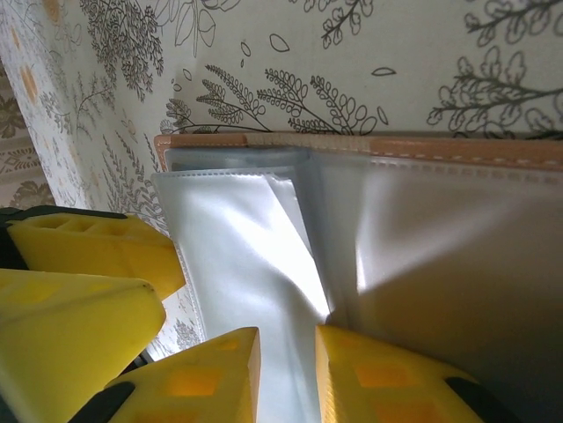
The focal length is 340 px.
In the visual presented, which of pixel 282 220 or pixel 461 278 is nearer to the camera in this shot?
pixel 461 278

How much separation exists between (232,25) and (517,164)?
0.248ft

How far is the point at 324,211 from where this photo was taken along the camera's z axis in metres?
0.086

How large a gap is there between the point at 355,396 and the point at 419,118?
5.0cm

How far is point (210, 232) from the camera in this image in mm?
116

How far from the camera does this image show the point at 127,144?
0.613 feet

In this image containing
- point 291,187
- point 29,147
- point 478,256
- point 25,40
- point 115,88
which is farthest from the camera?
point 29,147

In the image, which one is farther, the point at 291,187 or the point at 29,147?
the point at 29,147

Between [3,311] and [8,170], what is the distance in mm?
590

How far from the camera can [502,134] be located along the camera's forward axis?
53mm

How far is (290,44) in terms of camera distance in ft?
0.257

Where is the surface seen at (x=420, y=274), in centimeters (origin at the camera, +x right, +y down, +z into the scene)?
(2.9, 1.3, 7.2)

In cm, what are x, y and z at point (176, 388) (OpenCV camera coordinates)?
(-2.1, 3.5, 6.7)

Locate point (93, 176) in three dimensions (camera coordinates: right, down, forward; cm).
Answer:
(-15.4, -2.8, 27.6)

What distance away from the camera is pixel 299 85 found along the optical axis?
80 mm

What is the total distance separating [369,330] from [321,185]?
0.130 feet

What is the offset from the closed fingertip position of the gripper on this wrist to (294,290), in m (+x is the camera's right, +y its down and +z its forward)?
(0.002, -0.013, 0.007)

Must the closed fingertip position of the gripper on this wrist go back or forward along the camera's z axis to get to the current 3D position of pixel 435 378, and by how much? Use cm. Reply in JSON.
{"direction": "back", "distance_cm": 3.1}

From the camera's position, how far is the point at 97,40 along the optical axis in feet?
0.556

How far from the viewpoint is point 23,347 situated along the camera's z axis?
7.5cm

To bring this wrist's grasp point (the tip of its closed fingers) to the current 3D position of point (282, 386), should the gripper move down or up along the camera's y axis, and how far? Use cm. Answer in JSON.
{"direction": "down", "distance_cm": 2.7}

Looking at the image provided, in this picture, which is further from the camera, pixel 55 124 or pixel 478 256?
pixel 55 124

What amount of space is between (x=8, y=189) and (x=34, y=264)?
0.541 metres

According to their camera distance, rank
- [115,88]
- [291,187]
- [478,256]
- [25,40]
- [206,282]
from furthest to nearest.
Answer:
[25,40] > [115,88] > [206,282] > [291,187] > [478,256]

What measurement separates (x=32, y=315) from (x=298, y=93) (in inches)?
3.14

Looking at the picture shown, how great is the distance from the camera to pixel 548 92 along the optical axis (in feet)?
0.155

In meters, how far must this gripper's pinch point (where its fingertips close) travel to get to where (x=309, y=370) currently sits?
0.024
